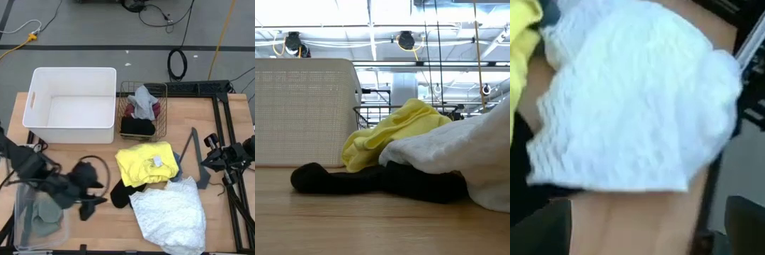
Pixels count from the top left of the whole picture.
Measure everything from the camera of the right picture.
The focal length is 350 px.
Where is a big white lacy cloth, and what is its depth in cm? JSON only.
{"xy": [633, 101], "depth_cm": 39.8}
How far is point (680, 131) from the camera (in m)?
0.41
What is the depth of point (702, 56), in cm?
42.9
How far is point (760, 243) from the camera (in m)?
0.09
